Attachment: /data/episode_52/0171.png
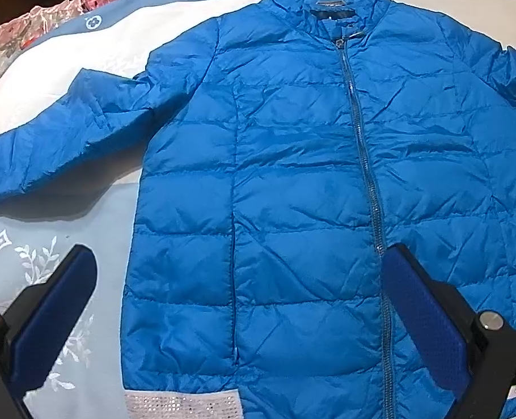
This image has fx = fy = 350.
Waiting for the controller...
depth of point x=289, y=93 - 37 cm
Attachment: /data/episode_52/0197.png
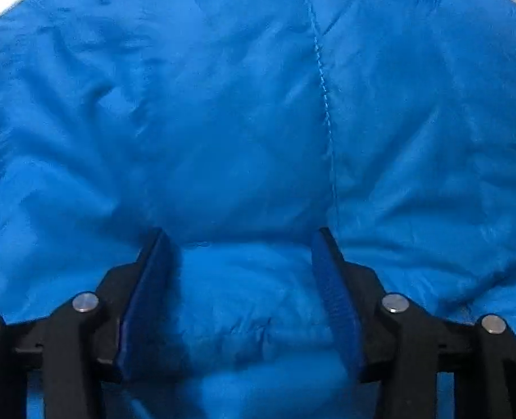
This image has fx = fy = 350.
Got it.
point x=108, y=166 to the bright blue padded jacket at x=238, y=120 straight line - 5 cm
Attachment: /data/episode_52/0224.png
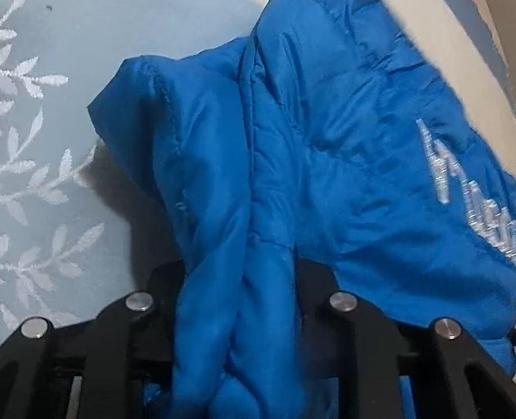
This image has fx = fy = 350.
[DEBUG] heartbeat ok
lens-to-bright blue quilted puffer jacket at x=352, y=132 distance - 14 cm
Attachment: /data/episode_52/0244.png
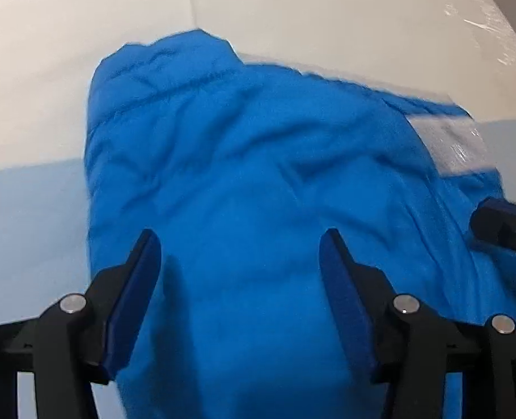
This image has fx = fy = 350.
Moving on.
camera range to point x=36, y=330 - 6 cm
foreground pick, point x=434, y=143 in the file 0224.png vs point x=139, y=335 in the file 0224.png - point x=139, y=335 in the file 0224.png
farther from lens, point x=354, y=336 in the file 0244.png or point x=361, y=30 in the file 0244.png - point x=361, y=30 in the file 0244.png
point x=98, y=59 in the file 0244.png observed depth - 21 cm
